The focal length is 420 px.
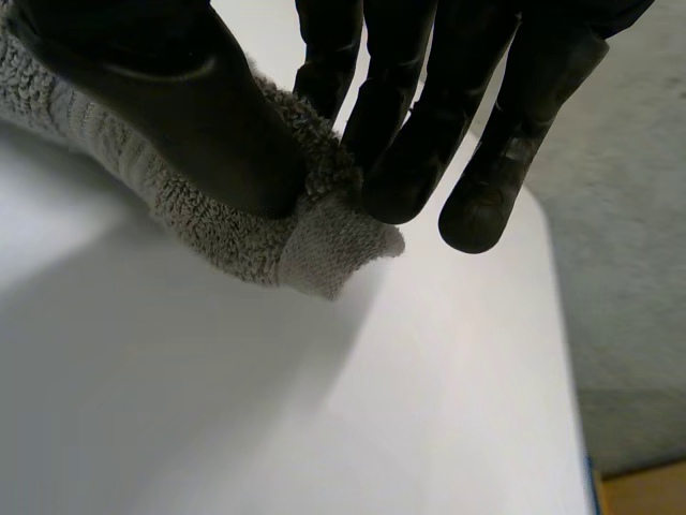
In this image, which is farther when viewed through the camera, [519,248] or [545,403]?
[519,248]

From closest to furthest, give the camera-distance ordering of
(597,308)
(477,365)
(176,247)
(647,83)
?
(176,247), (477,365), (647,83), (597,308)

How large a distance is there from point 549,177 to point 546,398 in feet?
1.377

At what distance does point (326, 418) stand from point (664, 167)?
1.993 ft

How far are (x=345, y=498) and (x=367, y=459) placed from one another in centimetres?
1.8

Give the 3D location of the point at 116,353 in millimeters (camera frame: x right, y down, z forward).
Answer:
(-70, 31, 132)

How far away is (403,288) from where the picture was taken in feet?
0.769

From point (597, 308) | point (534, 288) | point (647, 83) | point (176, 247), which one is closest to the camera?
point (176, 247)

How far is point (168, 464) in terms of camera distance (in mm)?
129

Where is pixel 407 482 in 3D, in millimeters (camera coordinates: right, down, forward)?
(30, 99, 182)

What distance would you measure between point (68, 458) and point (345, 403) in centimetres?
10.0

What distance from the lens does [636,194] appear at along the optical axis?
0.580m

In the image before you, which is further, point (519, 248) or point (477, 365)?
point (519, 248)

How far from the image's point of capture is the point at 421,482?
0.187 meters

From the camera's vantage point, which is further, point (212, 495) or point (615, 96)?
point (615, 96)

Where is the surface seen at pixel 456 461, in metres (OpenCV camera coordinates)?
(0.057, 0.102, 0.206)

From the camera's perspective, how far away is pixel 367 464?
0.568 feet

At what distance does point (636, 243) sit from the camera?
0.612 metres

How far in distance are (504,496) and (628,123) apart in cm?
52.5

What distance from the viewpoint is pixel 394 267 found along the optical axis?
0.238 metres

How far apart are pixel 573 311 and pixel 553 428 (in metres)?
0.492

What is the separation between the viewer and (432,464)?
19.5 centimetres

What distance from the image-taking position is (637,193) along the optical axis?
580 mm
